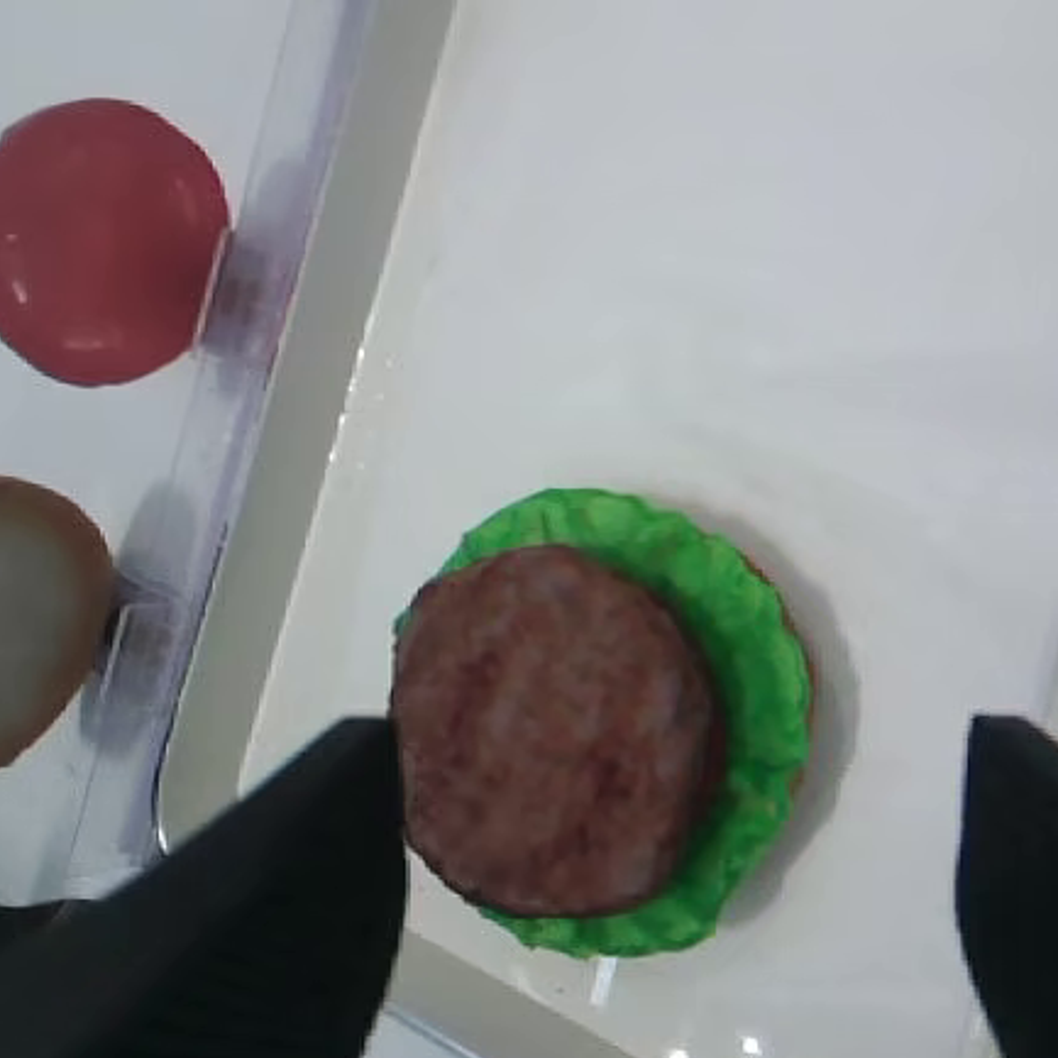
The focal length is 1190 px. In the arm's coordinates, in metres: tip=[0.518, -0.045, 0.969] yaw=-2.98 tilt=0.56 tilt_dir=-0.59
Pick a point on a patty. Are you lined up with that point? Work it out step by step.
Patty: at (553, 731)
Spot straight below the gripper: (986, 649)
Error right in the image ≈ -0.093 m
Error up in the image ≈ -0.020 m
Image right, in the arm's axes = (cos(yaw), sin(yaw)) = (cos(-2.98), sin(-2.98)) = (-0.987, -0.161)
Image up, in the arm's axes = (-sin(yaw), cos(yaw)) = (0.161, -0.987)
Move = error right · image right + error up · image up = -0.093 · (-0.987, -0.161) + (-0.020) · (0.161, -0.987) = (0.089, 0.035) m
New position = tip + move = (0.518, -0.045) + (0.089, 0.035) = (0.607, -0.010) m
Distance to move = √(0.089² + 0.035²) = 0.096 m
Lined up (within 0.02 m)? 0.096 ≥ 0.02, so no
